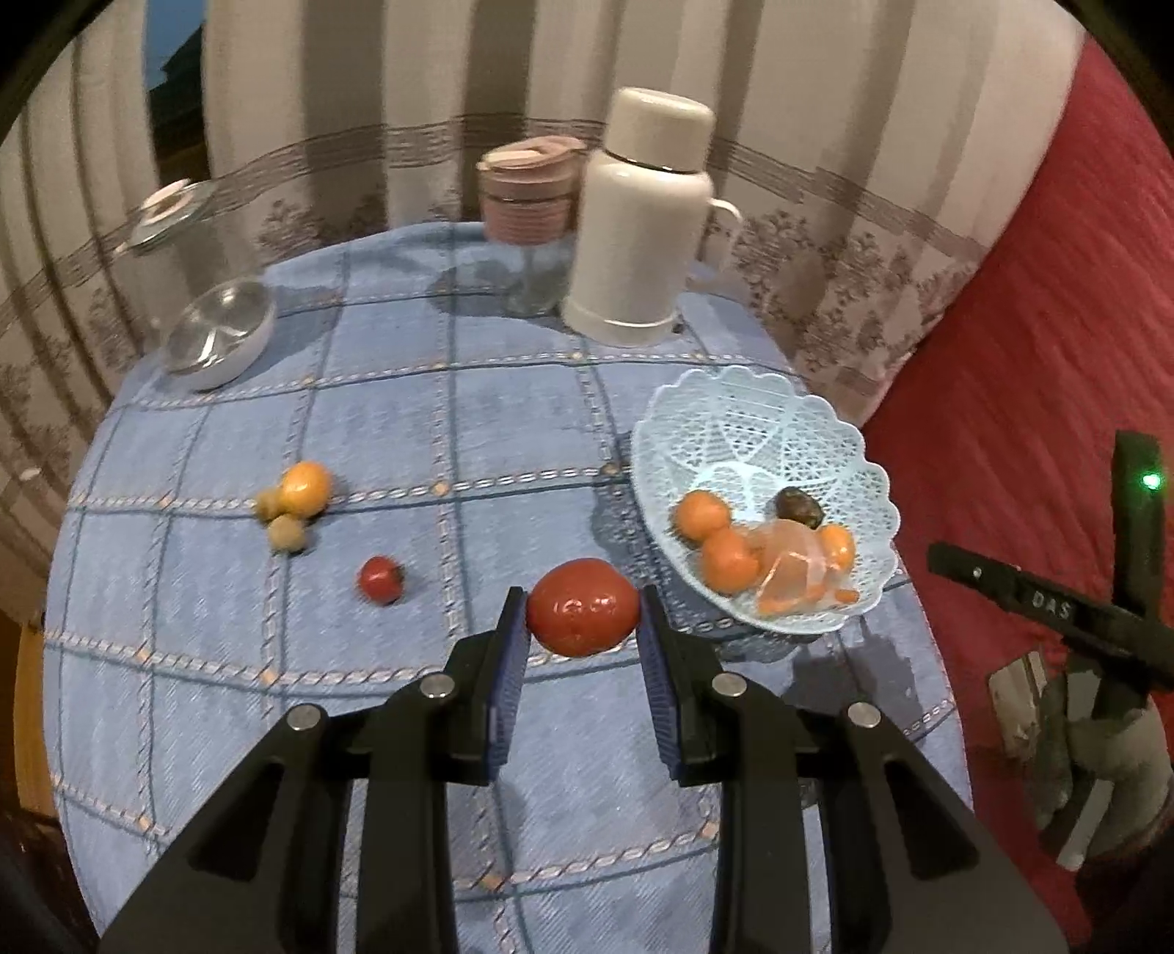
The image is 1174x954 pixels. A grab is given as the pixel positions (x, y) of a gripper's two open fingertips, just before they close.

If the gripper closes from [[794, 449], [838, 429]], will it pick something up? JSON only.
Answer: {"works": true}

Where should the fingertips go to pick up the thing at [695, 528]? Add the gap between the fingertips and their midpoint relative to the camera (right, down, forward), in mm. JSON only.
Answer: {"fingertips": [[836, 553], [874, 625]], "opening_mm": 62, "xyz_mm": [197, 76, 278]}

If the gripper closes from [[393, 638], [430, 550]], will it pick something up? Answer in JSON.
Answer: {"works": false, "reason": "slips"}

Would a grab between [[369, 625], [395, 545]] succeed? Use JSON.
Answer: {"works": true}

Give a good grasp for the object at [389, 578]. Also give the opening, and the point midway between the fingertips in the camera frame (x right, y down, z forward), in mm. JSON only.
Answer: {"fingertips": [[354, 607], [415, 562]], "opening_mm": 50, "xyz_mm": [-124, 63, 259]}

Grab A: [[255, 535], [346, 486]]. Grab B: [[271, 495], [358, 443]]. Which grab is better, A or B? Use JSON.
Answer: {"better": "A", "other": "finger_hits_object"}

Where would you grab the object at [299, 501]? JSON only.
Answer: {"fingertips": [[259, 549], [346, 475]]}

